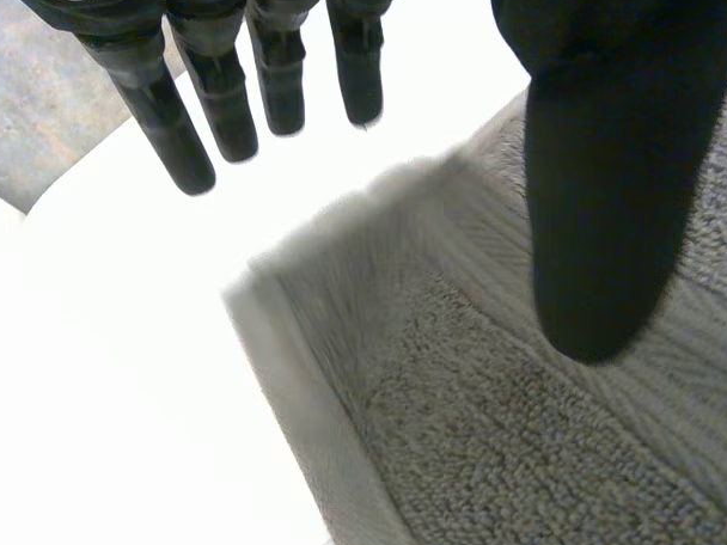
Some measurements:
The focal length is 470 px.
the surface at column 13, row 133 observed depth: 51 cm
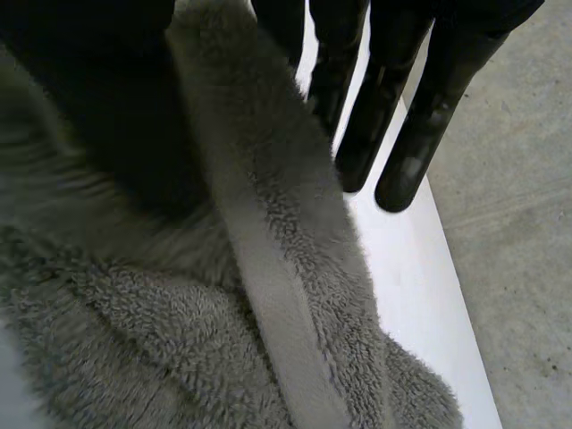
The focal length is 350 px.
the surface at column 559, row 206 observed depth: 47 cm
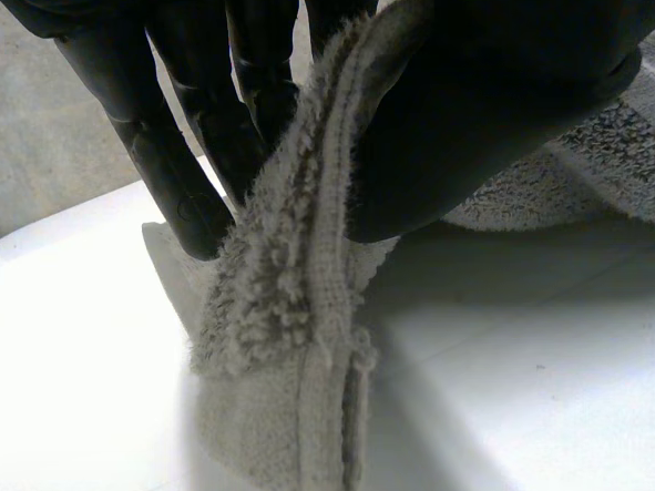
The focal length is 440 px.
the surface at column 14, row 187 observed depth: 59 cm
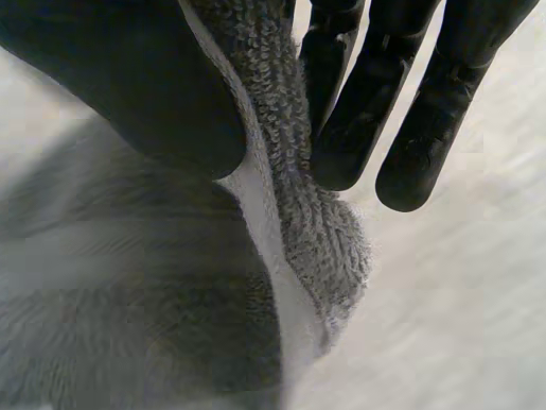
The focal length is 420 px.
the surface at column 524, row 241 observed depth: 51 cm
